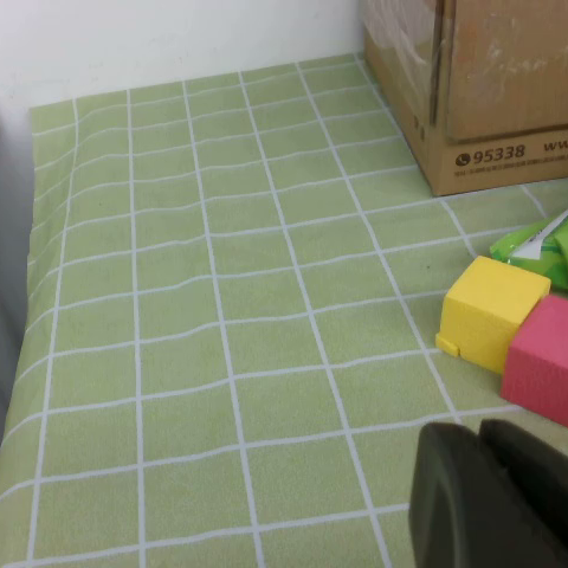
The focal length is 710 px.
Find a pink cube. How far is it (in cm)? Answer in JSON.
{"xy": [542, 361], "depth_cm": 30.7}
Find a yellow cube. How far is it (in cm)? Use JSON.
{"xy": [489, 310], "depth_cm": 33.1}
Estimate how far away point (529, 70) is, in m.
0.39
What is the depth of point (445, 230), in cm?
43.6
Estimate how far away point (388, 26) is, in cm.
50.6
